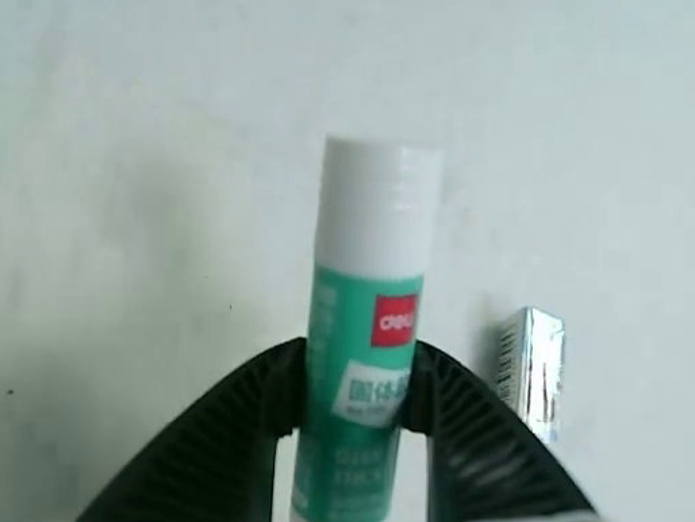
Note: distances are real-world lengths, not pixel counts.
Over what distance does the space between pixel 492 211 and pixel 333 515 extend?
0.426ft

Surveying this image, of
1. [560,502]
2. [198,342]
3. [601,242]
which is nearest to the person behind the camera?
[560,502]

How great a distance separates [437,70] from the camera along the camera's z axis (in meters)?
0.238

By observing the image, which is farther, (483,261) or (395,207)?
(483,261)

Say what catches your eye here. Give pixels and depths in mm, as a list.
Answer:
- silver block [532, 368]: 179 mm
- green-and-white glue stick [363, 352]: 115 mm

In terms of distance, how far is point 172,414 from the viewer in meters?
0.158

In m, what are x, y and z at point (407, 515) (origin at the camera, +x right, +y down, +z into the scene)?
(0.017, 0.071, 0.169)

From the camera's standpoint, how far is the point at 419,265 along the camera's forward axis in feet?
0.382

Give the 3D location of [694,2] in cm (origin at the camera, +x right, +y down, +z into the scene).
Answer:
(19.3, -14.4, 32.9)

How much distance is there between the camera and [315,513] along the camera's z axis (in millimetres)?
123

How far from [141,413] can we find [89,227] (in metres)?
0.053

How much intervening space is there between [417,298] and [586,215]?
139mm

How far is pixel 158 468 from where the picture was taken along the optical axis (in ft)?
0.313

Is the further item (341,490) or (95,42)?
(95,42)

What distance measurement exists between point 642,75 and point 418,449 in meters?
0.216

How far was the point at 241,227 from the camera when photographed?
0.608 ft

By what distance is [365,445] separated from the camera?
119mm

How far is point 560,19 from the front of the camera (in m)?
0.281
